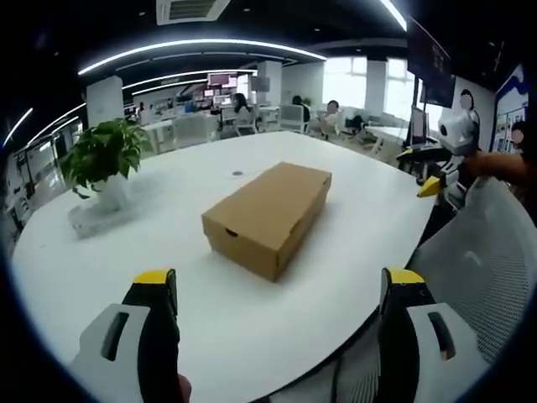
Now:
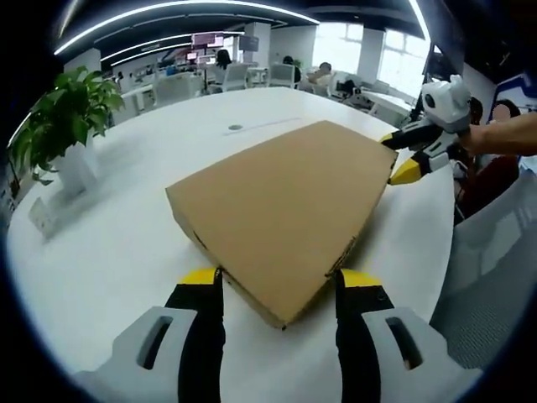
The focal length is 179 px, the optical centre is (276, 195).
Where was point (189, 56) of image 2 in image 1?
[206, 93]
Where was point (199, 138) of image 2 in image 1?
[211, 180]
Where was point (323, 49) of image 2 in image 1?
[331, 86]
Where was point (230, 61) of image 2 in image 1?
[244, 101]
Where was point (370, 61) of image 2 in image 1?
[376, 94]
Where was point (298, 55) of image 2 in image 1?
[308, 93]
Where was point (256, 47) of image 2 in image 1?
[268, 87]
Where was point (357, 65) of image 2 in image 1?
[364, 99]
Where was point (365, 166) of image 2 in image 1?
[305, 201]
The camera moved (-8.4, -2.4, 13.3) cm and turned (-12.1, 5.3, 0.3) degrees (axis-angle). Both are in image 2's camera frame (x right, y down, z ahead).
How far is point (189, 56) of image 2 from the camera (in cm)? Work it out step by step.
Same point in image 1: (206, 93)
Lens distortion: too large to triangulate
Depth ≈ 409.1 cm
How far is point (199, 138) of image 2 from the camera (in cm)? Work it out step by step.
Same point in image 1: (211, 180)
Lens distortion: too large to triangulate
Depth ≈ 42.4 cm
